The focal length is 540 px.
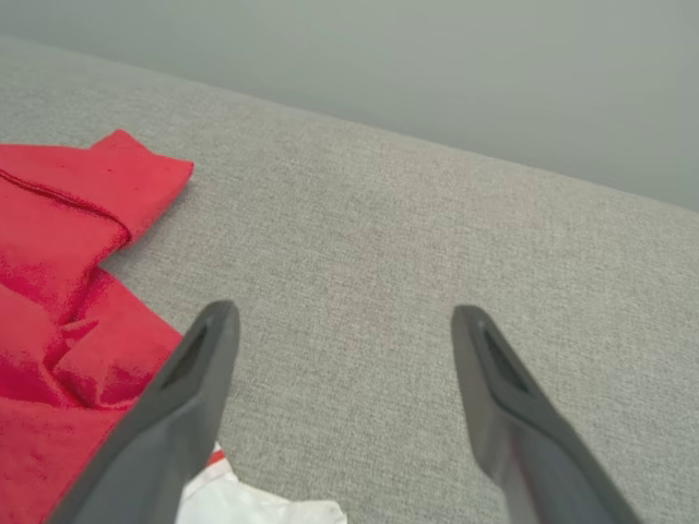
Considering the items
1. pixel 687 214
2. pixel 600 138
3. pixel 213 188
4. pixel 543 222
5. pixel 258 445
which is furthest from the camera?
pixel 600 138

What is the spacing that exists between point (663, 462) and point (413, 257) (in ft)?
0.488

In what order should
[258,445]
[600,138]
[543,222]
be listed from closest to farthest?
[258,445], [543,222], [600,138]

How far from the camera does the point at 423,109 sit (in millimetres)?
589

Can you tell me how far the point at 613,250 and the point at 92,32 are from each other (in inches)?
24.31

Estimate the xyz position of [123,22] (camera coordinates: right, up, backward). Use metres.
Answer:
(-0.262, 0.279, -0.611)

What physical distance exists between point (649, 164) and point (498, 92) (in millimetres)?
173

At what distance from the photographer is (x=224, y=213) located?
0.293m

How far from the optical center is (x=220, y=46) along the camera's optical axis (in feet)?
1.967

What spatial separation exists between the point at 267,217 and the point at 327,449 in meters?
0.137

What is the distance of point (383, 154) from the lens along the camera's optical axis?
0.379 metres

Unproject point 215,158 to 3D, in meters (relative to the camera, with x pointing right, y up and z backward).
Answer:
(-0.083, 0.063, -0.328)

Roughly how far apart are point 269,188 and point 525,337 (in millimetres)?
165

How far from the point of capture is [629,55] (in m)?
0.500

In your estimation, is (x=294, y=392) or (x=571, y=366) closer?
(x=294, y=392)

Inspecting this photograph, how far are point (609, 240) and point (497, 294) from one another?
0.366 feet

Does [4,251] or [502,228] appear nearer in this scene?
[4,251]

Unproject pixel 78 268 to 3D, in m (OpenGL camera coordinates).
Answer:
(-0.113, -0.003, -0.218)

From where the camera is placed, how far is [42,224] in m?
0.233

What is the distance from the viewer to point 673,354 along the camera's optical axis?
287mm

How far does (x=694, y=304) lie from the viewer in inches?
12.63

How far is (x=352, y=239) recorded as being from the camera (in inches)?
11.70
